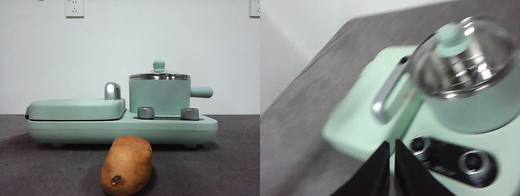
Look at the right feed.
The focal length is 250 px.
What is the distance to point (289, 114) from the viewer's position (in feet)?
2.601

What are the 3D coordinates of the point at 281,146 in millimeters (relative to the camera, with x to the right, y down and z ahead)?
(-295, 131, 696)

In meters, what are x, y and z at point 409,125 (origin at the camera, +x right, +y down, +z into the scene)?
(0.033, 0.048, 0.439)

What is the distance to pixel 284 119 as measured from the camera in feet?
2.583

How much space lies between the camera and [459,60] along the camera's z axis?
354 millimetres

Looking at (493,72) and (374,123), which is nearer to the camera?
(493,72)

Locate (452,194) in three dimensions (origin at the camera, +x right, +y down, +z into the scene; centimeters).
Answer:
(1.9, 2.9, 7.7)

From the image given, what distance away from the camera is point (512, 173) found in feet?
1.017

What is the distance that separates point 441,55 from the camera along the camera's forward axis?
0.385m

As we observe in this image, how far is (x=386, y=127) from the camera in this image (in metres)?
0.416

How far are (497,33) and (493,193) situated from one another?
0.208 m

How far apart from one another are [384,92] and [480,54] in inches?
6.33

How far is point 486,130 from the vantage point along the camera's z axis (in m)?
0.360

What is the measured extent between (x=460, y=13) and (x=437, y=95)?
463 millimetres

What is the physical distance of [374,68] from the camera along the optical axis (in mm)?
563

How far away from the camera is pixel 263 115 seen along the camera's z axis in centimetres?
87.7

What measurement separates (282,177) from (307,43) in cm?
97.2

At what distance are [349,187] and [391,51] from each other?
51.2 cm

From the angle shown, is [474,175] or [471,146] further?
[471,146]

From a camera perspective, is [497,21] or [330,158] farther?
[330,158]

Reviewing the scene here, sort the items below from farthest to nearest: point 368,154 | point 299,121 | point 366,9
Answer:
point 366,9
point 299,121
point 368,154

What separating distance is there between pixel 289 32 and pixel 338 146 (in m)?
1.021

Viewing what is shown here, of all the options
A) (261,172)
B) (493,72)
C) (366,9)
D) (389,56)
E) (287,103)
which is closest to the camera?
(493,72)
